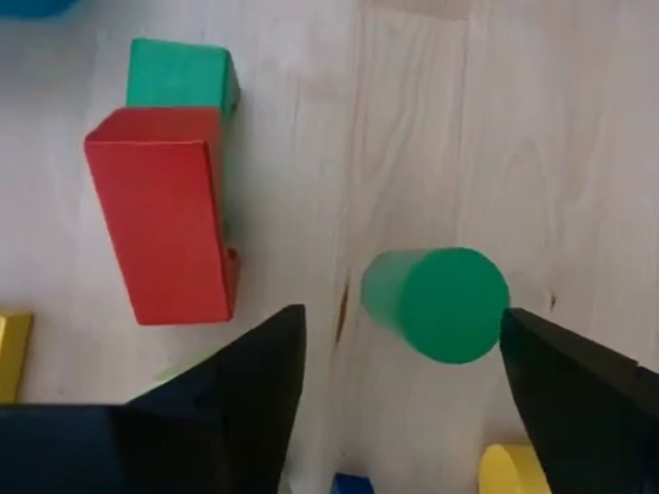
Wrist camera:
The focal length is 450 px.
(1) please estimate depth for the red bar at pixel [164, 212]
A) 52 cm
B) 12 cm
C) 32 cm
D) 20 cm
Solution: B) 12 cm
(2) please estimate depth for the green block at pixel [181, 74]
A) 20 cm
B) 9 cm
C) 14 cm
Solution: C) 14 cm
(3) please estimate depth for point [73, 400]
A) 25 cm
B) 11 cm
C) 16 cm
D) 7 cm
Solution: C) 16 cm
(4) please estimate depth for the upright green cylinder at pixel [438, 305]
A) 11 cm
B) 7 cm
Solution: A) 11 cm
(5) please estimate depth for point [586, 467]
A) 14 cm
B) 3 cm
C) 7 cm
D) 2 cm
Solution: C) 7 cm
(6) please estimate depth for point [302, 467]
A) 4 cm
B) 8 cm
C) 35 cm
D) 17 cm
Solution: D) 17 cm
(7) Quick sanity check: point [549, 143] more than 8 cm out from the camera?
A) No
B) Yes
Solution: B) Yes
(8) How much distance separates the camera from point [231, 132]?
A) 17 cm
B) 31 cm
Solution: A) 17 cm
